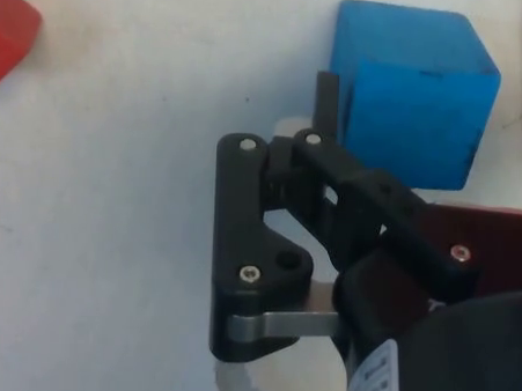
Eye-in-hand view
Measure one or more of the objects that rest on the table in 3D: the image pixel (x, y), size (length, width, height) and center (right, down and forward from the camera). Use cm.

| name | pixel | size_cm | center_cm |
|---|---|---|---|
| blue cube | [419, 88] | [4.9, 4.7, 5.3] | [5.0, -3.9, 25.1] |

